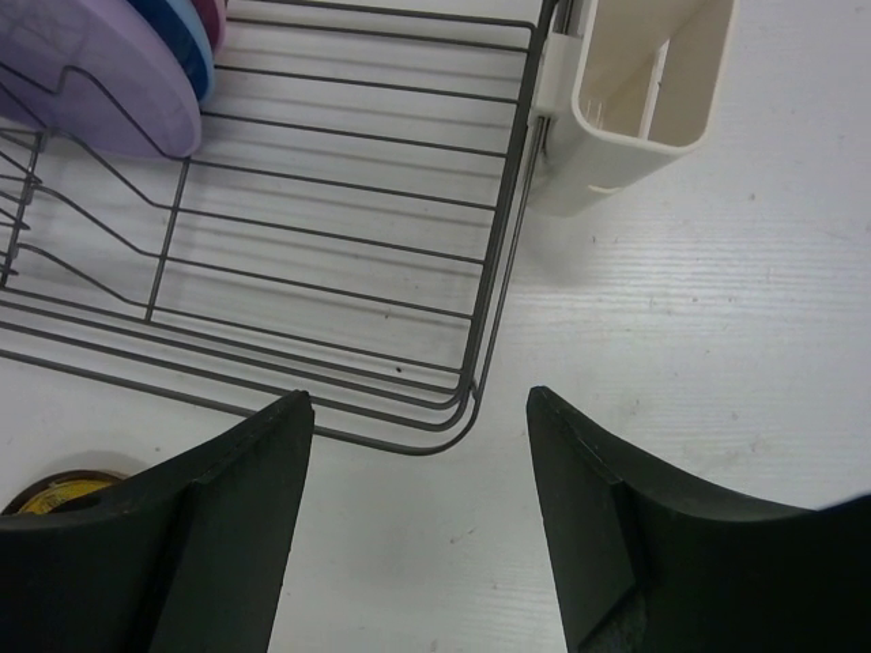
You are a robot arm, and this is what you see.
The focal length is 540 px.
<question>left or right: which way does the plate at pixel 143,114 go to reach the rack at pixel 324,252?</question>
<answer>right</answer>
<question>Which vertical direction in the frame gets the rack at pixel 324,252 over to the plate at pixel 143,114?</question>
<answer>up</answer>
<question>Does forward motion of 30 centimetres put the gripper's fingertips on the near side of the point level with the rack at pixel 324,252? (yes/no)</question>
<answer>no</answer>
